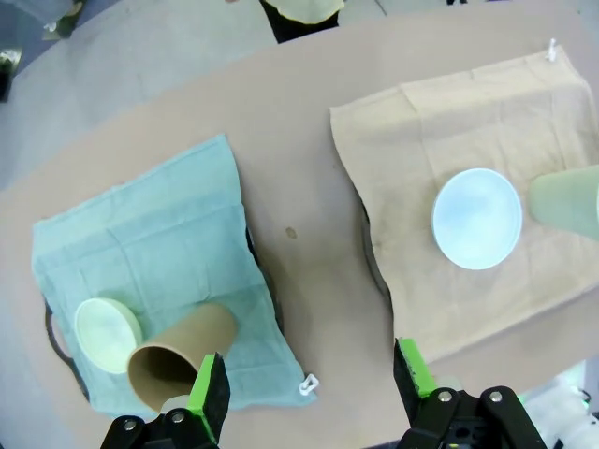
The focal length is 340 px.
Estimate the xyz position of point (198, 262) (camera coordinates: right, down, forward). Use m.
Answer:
(-0.117, 0.038, 0.402)

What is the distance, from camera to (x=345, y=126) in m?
0.388

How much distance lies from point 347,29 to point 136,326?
0.480m

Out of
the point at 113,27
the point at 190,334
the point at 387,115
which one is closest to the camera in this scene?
the point at 190,334

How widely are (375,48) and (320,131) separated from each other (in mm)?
137

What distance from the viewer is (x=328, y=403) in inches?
17.80

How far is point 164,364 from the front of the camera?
1.004 ft

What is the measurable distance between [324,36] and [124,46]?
117.1cm

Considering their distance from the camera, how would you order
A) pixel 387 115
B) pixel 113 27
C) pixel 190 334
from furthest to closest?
pixel 113 27 → pixel 387 115 → pixel 190 334

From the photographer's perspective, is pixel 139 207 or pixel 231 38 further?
pixel 231 38

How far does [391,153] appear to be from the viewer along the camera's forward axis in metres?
0.384

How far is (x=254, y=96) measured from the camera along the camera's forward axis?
1.295 ft

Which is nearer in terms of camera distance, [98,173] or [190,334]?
[190,334]

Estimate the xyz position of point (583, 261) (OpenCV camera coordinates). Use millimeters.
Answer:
(394, 41, 341)

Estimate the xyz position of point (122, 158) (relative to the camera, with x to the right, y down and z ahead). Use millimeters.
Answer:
(-226, -96, 399)

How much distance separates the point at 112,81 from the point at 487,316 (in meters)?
1.447

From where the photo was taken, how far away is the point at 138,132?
0.397 meters

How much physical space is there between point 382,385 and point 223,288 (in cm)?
26.9

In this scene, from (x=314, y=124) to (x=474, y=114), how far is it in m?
0.201

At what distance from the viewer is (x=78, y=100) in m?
1.157

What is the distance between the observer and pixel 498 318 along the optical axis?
0.375m

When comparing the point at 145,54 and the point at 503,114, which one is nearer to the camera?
the point at 503,114

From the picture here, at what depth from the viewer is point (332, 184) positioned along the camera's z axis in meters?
0.409
